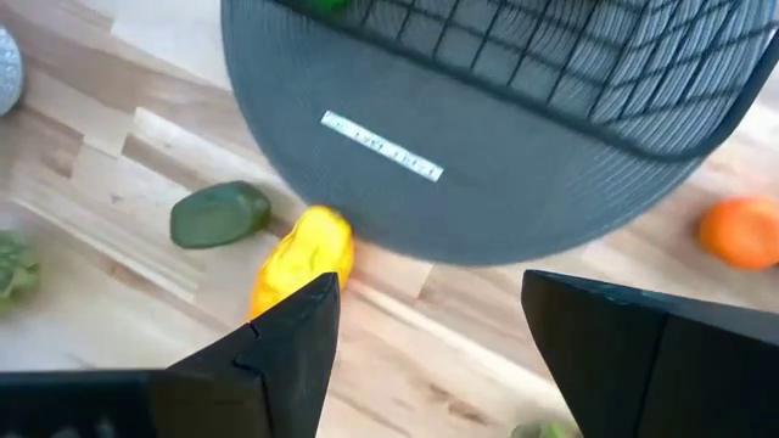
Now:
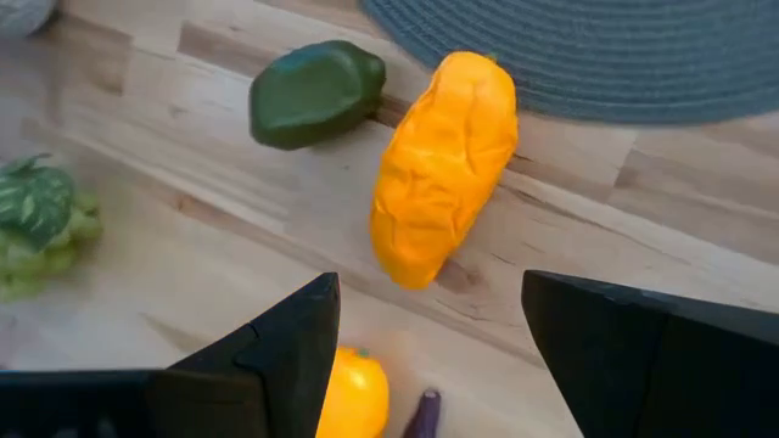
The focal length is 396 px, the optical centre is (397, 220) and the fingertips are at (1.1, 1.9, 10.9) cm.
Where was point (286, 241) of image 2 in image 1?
[194, 307]
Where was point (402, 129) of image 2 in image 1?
[271, 255]
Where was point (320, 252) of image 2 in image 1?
[218, 318]
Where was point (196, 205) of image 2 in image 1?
[126, 272]
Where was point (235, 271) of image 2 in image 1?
[151, 326]
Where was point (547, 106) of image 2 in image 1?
[377, 239]
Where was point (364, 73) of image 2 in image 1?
[255, 209]
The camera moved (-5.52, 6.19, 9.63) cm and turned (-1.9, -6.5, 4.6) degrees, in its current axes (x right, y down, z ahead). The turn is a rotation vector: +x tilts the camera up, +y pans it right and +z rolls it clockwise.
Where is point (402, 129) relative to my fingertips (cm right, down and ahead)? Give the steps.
In image 1: (271, 255)
Lens distortion: small
With the camera's turn undone = (271, 255) rotated by (1.9, 6.5, -4.6) degrees = (322, 249)
Parallax in y = 249 - 129 = 120 px
Pixels from centre = 249 - 220 = 29 px
Depth = (focal length · move down - pixels from centre · move ahead) / parallax = (396 · 6.19 - 29 · 9.63) / 120 = (2451.24 - 279.27) / 120 = 2171.97 / 120 = 18.1 cm
Right of the camera = (x - centre x) · depth / focal length = (402 - 397) · 18.1 / 396 = 0.2 cm
Down from the camera = (y - centre y) · depth / focal length = (129 - 220) · 18.1 / 396 = -4.2 cm
From the fingertips = (right, down, depth) - fingertips = (0.2, -4.2, 18.1) - (1.1, 1.9, 10.9) = (-0.9, -6.1, 7.2) cm
Between the fingers? no
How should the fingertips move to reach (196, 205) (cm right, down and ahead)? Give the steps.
In image 1: (126, 272)
Lens distortion: small
With the camera's turn undone = (126, 272) rotated by (1.9, 6.5, -4.6) degrees = (192, 274)
Parallax in y = 274 - 205 = 69 px
Pixels from centre = 274 - 220 = 54 px
Depth = (focal length · move down - pixels from centre · move ahead) / parallax = (396 · 6.19 - 54 · 9.63) / 69 = (2451.24 - 520.02) / 69 = 1931.22 / 69 = 28.0 cm
Right of the camera = (x - centre x) · depth / focal length = (196 - 397) · 28.0 / 396 = -14.2 cm
Down from the camera = (y - centre y) · depth / focal length = (205 - 220) · 28.0 / 396 = -1.1 cm
From the fingertips = (right, down, depth) - fingertips = (-14.2, -1.1, 28.0) - (1.1, 1.9, 10.9) = (-15.3, -3.0, 17.1) cm
Between the fingers? no
